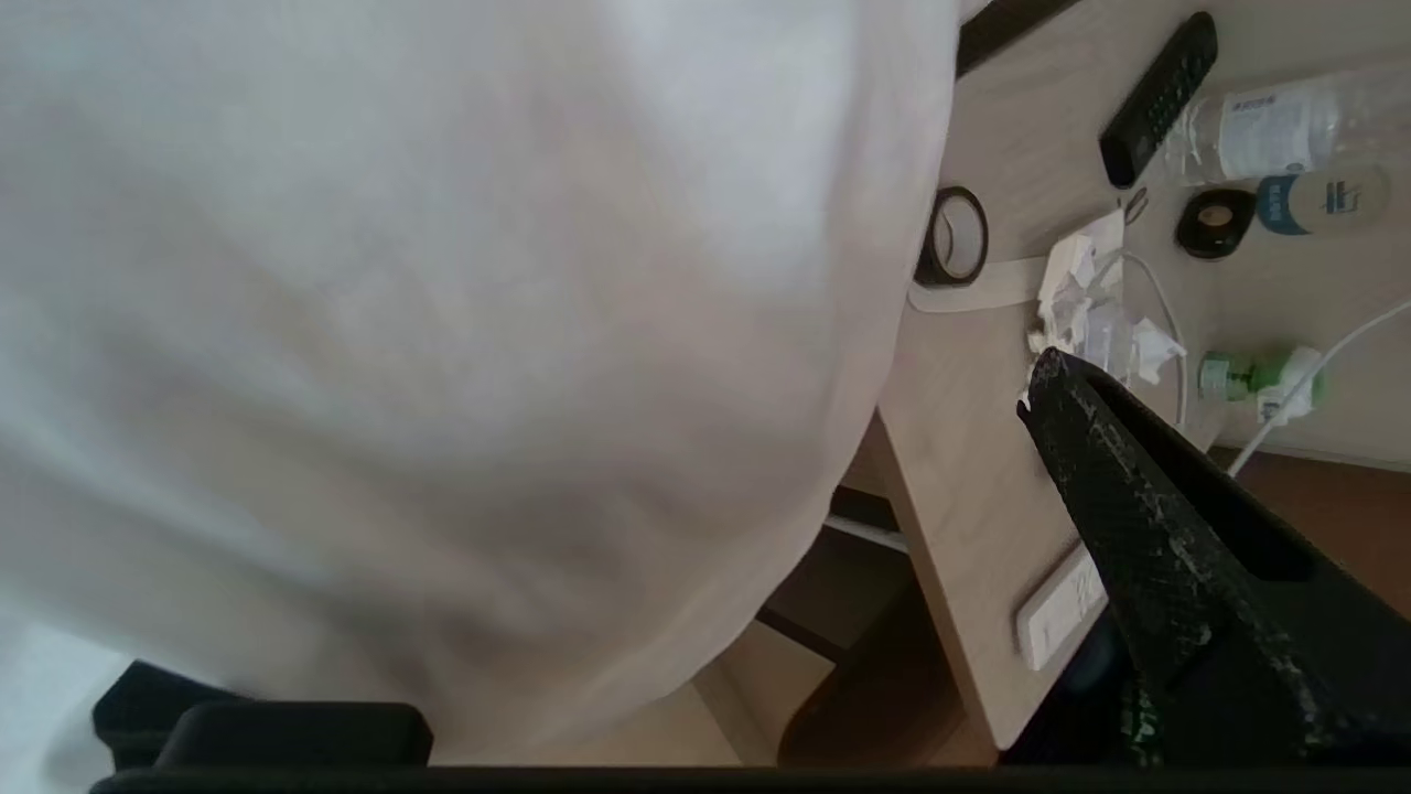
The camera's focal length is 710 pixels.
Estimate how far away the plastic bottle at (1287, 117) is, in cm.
50.5
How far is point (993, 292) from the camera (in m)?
0.433
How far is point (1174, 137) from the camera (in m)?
0.551
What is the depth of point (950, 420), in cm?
42.9
